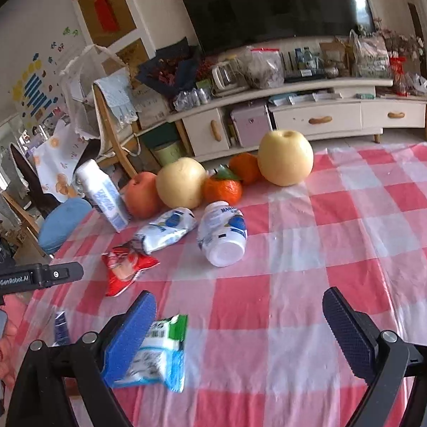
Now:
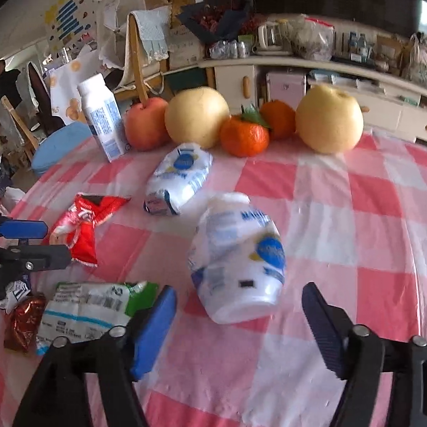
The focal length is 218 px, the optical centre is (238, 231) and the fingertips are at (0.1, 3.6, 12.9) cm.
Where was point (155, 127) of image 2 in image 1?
[150, 198]
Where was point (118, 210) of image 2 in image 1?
[140, 270]
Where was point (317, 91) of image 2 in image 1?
[268, 137]
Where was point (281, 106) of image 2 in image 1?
[245, 158]
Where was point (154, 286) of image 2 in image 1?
[183, 317]
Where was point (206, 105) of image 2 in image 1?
[187, 174]
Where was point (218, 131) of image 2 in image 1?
[201, 191]
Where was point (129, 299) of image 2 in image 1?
[169, 328]
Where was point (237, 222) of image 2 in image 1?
[230, 258]
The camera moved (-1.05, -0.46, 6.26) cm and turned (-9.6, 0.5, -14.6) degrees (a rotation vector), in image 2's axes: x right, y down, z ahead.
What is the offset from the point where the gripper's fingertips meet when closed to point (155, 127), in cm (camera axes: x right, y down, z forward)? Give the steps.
In image 1: (150, 198)
Lens distortion: too large to triangulate
Depth ≈ 24.6 cm
Right of the camera ≈ -10.8 cm
Down from the camera ≈ -13.4 cm
Offset = (right, down, depth) − fingertips = (-10.8, -13.4, 24.6) − (0.1, 3.6, 12.9) = (-10.9, -17.0, 11.7) cm
Between the fingers? no
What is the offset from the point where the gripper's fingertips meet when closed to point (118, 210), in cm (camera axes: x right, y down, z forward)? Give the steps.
In image 1: (140, 270)
Lens distortion: too large to triangulate
Depth ≈ 20.2 cm
Right of the camera ≈ -12.6 cm
Down from the camera ≈ -2.1 cm
Offset = (right, down, depth) − fingertips = (-12.6, -2.1, 20.2) − (0.1, 3.6, 12.9) = (-12.7, -5.7, 7.3) cm
Between the fingers? no
